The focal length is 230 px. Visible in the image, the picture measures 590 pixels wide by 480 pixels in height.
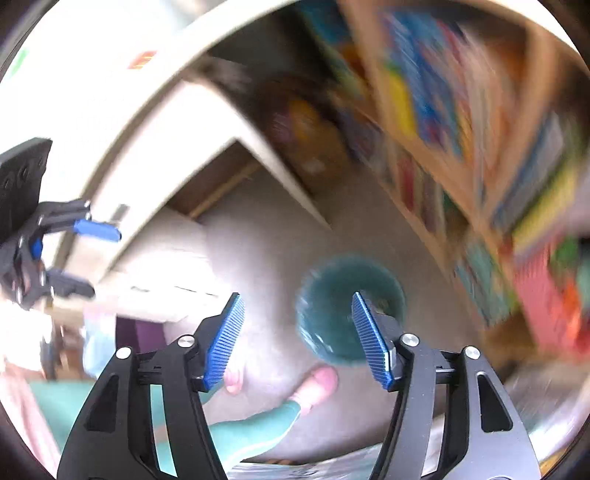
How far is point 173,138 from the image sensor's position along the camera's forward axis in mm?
306

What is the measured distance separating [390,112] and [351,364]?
54.2 cm

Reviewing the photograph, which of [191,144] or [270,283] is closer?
[191,144]

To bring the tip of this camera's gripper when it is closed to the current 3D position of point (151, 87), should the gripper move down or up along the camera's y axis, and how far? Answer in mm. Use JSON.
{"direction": "up", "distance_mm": 223}

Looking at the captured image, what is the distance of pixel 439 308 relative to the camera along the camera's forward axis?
591mm

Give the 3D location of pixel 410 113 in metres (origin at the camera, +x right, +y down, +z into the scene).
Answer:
(0.230, -0.258, 0.363)

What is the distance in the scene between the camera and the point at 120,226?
380mm

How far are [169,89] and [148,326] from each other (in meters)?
1.174

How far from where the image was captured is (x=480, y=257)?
1.263 ft

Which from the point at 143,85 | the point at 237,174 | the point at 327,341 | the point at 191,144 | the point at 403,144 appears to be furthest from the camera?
the point at 237,174

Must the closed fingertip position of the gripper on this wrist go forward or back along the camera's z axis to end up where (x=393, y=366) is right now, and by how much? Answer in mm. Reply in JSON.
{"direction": "back", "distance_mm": 63}

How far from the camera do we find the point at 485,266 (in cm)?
37.5

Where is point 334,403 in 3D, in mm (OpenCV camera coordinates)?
(127, 554, 612)

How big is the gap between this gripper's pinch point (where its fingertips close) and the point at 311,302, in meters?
0.424

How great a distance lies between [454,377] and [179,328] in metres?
1.247

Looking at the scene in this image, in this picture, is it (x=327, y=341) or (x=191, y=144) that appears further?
(x=327, y=341)

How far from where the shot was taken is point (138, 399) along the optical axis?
48 millimetres

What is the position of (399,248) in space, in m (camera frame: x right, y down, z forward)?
(0.350, 0.029, 0.716)

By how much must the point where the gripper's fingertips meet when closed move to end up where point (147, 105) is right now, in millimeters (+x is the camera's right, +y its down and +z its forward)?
(-204, -220, 84)

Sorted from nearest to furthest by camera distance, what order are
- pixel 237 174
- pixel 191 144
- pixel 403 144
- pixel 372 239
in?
pixel 191 144 < pixel 403 144 < pixel 372 239 < pixel 237 174

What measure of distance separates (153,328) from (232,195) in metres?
0.865

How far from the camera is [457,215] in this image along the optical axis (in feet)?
1.683

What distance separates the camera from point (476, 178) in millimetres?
266

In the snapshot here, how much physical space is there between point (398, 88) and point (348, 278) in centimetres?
45.3

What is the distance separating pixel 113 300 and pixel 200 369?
2.895ft

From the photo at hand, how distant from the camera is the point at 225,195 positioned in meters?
1.191
